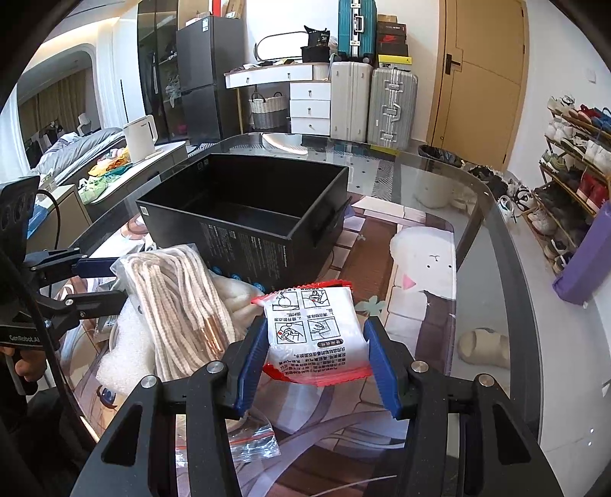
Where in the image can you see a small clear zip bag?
(248, 439)

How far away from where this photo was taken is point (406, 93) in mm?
1247

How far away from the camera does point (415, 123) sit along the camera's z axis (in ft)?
5.80

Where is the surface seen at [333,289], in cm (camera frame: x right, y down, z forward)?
(0.9, 1.3, 13.0)

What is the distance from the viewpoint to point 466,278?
0.21 meters

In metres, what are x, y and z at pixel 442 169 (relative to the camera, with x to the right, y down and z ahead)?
(0.287, -0.220, 0.450)

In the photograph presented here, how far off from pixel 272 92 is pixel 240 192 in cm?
226.9

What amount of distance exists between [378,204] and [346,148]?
0.28m

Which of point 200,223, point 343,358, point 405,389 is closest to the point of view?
point 405,389

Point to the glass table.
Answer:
(477,268)

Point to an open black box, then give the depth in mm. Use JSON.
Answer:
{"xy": [244, 207], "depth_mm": 277}

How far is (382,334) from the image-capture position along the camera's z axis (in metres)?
0.10

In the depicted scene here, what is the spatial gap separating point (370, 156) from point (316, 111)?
1511 mm

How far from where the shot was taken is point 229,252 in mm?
157

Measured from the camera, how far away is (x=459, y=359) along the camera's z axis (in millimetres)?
146

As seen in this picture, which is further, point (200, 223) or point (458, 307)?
point (458, 307)

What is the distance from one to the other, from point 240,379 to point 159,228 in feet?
0.58

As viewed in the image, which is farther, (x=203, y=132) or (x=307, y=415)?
(x=203, y=132)

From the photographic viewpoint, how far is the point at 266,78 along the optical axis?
1454 millimetres

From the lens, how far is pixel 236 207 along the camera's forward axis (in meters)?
0.28
